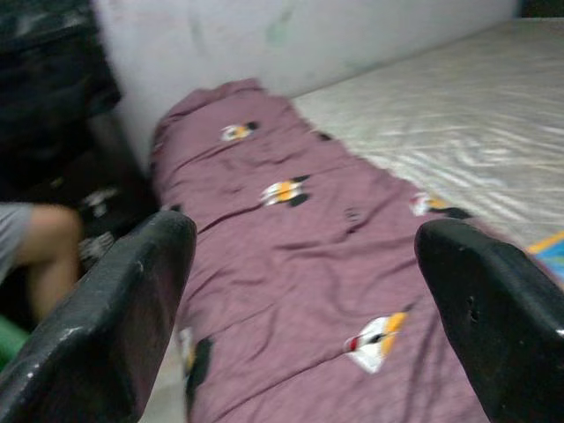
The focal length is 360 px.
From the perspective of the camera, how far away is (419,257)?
103 mm

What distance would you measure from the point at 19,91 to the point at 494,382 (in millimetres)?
1116

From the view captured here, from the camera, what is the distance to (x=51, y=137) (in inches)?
37.01

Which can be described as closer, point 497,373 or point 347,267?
point 497,373

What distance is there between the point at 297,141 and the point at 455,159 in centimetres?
40.4

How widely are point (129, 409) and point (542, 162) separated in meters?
0.837

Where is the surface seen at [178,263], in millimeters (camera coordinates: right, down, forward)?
(-27, 13, 91)

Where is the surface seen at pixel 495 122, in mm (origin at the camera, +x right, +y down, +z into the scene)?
(520, -225, 886)

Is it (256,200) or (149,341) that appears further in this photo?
(256,200)

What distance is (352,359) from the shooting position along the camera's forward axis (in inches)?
16.38

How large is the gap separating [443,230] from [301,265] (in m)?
0.514

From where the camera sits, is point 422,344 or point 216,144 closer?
point 422,344

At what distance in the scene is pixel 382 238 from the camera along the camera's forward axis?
59.7 centimetres

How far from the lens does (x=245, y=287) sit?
58.6 centimetres

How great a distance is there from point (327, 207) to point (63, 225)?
0.635 m

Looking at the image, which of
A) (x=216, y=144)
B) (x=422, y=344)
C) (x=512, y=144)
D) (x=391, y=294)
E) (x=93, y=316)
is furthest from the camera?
(x=216, y=144)

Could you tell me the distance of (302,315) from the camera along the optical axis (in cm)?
50.0

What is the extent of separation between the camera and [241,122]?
122.5 cm

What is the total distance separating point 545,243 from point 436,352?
27.5 cm

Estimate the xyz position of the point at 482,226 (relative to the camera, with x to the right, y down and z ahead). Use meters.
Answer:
(0.320, 0.023, 0.582)

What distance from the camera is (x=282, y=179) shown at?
867mm

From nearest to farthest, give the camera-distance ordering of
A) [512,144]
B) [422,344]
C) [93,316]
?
[93,316]
[422,344]
[512,144]

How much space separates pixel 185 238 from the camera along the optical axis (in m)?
0.097
